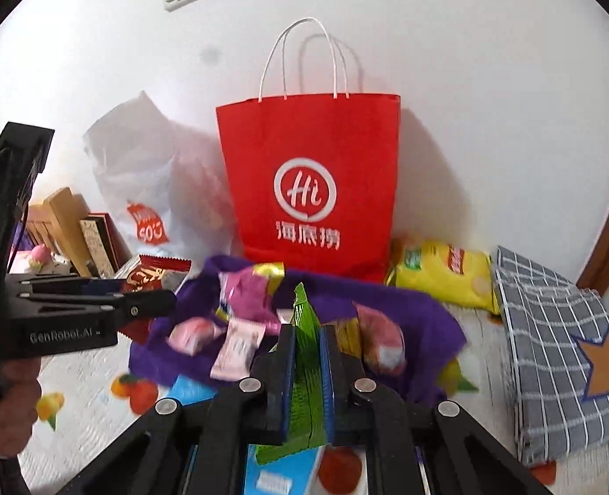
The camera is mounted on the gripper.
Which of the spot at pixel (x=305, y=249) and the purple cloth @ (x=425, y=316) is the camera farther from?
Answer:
the spot at pixel (x=305, y=249)
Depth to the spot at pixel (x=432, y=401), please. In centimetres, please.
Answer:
roughly 20.8 centimetres
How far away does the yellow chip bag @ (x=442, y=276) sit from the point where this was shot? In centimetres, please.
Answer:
roughly 35.6 centimetres
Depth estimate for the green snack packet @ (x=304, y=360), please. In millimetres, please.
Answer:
roughly 95 millimetres
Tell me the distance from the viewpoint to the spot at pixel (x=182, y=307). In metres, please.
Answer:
roughly 0.341 metres
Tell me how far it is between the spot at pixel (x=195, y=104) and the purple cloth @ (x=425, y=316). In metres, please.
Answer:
roughly 0.498 metres
